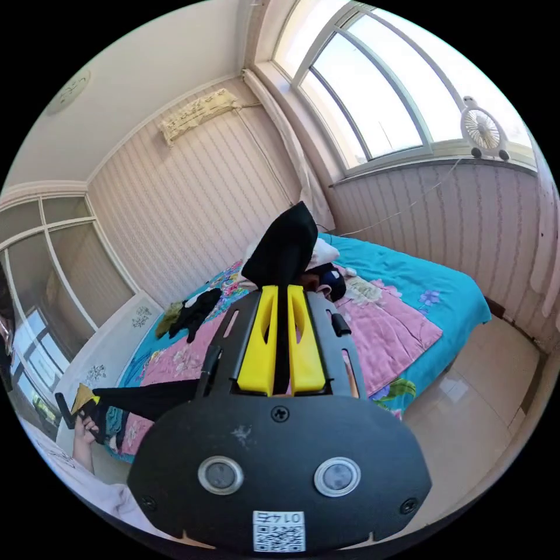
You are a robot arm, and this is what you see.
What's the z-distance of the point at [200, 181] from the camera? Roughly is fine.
1.7m
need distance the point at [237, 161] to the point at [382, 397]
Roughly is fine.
2.5m
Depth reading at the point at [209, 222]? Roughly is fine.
1.9m
